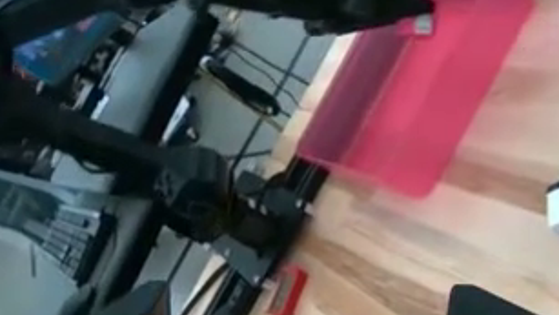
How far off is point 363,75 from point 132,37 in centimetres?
96.7

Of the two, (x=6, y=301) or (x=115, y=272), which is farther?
(x=6, y=301)

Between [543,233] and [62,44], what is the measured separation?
3.127 feet

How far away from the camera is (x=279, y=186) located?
0.78 m

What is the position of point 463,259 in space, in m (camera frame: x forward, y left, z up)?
(0.519, -0.161, -0.090)

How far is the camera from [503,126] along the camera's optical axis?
0.56 metres

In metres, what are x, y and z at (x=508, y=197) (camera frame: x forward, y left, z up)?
(0.515, -0.197, -0.035)

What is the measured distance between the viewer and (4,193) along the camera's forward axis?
288.8 centimetres

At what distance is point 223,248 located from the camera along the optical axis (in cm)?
82.1

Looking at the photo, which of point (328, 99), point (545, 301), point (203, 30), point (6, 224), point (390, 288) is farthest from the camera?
point (6, 224)

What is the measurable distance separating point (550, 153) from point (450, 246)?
0.12 m

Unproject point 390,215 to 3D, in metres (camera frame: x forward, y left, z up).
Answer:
(0.627, -0.117, -0.062)

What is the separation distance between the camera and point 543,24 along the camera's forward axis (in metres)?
0.59

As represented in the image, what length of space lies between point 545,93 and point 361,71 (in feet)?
0.82

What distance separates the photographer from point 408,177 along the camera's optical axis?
57.8 centimetres

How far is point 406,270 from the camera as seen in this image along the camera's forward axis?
56.6cm

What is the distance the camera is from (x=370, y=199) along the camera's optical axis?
667 mm

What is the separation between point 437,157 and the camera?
1.928ft

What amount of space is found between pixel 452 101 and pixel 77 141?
0.40 meters

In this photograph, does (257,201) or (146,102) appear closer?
(257,201)

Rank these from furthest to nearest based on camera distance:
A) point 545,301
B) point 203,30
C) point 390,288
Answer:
point 203,30 → point 390,288 → point 545,301

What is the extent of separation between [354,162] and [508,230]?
0.25 meters

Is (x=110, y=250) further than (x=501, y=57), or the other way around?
(x=110, y=250)
